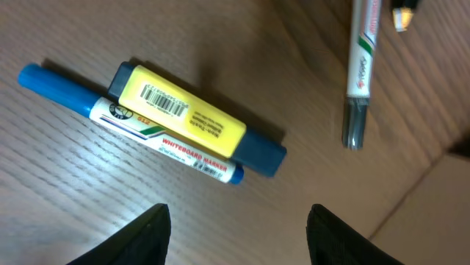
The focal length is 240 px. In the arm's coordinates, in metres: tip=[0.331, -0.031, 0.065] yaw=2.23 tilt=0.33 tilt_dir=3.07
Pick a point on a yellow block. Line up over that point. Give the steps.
Yellow block: at (183, 116)
Going straight down, the gripper lands at: (213, 164)
Error right in the image ≈ -0.018 m
Error up in the image ≈ 0.031 m
Image right, in the arm's axes = (cos(yaw), sin(yaw)) = (cos(2.23), sin(2.23)) = (-0.612, 0.790)
Image up, in the arm's axes = (-sin(yaw), cos(yaw)) = (-0.790, -0.612)
Move = error right * image right + error up * image up = -0.018 * (-0.612, 0.790) + 0.031 * (-0.790, -0.612) = (-0.013, -0.033) m
Target = tip + move = (0.331, -0.031) + (-0.013, -0.033) = (0.318, -0.064) m
Distance to move = sqrt((-0.013)^2 + (-0.033)^2) = 0.035 m
Lined up already (within 0.02 m)? 0.035 >= 0.02, so no
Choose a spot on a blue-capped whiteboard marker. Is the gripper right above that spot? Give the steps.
Blue-capped whiteboard marker: at (183, 151)
Going straight down, the gripper lands at: (213, 164)
Error right in the image ≈ -0.019 m
Error up in the image ≈ 0.010 m
Image right, in the arm's axes = (cos(yaw), sin(yaw)) = (cos(2.23), sin(2.23)) = (-0.612, 0.790)
Image up, in the arm's axes = (-sin(yaw), cos(yaw)) = (-0.790, -0.612)
Move = error right * image right + error up * image up = -0.019 * (-0.612, 0.790) + 0.010 * (-0.790, -0.612) = (0.004, -0.021) m
Target = tip + move = (0.331, -0.031) + (0.004, -0.021) = (0.335, -0.052) m
Distance to move = sqrt(0.004^2 + (-0.021)^2) = 0.021 m
Lined up (within 0.02 m)? 0.021 >= 0.02, so no
